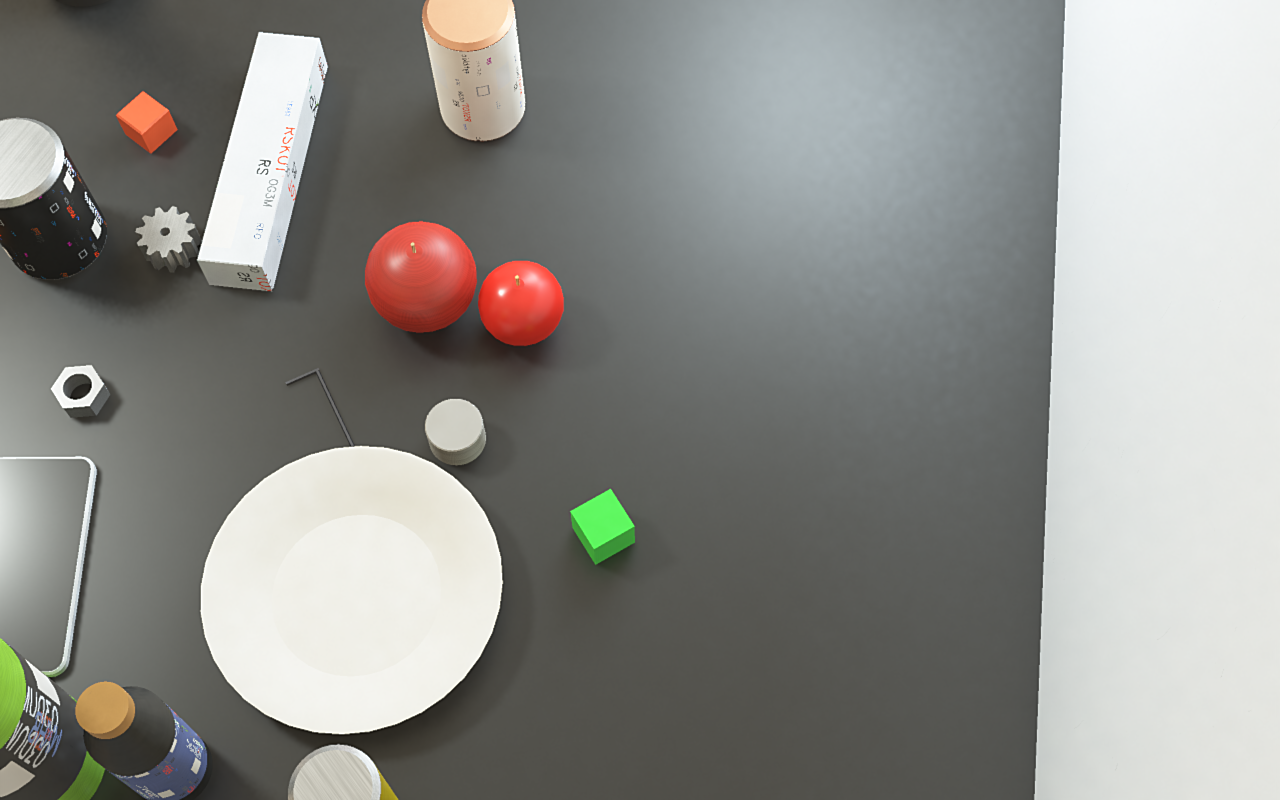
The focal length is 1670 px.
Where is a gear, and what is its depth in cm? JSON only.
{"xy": [168, 239], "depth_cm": 123.1}
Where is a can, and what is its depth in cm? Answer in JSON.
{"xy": [475, 66], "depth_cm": 120.1}
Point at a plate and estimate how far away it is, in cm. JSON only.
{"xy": [351, 590], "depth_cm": 113.5}
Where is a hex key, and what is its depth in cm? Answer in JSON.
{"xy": [329, 398], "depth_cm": 119.7}
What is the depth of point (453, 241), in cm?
118.2
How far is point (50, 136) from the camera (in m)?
1.165
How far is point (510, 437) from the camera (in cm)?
118.6
